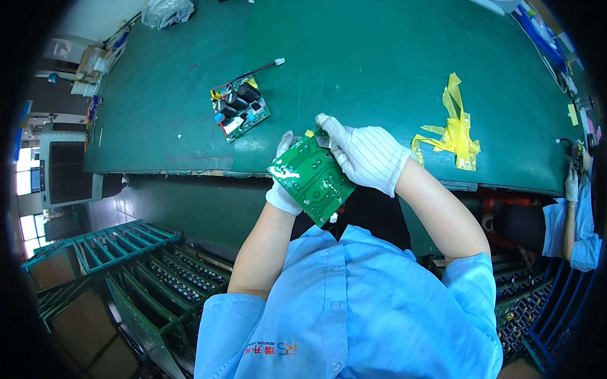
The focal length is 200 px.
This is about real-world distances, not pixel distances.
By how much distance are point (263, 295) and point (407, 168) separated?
0.307 metres

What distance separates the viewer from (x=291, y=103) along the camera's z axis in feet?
1.233

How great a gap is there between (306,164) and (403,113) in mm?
224

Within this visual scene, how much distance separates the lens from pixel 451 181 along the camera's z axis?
12.29 inches

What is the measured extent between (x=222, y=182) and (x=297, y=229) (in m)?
0.923

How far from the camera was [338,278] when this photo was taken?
0.258 metres

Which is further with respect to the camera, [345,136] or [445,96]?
[445,96]

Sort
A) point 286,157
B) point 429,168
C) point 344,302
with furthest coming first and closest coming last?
1. point 429,168
2. point 286,157
3. point 344,302

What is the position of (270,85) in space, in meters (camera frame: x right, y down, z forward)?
(-0.075, -0.229, 0.384)

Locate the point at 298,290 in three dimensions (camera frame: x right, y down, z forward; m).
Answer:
(-0.008, 0.143, 0.249)

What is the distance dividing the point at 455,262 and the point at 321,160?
271 mm

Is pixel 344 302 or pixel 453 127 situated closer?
pixel 344 302

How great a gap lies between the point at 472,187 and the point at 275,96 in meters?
0.469

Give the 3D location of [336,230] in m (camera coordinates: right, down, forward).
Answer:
(0.079, 0.099, 0.459)

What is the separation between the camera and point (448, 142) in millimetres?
303

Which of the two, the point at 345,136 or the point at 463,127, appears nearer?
the point at 345,136

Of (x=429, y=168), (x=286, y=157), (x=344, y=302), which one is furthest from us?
(x=429, y=168)

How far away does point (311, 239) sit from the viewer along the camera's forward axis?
0.457 m

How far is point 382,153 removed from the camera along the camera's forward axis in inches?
9.39

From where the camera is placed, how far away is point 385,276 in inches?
9.71

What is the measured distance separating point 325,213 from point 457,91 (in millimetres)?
375

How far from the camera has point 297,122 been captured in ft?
1.235

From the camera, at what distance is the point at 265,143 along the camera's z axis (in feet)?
1.300
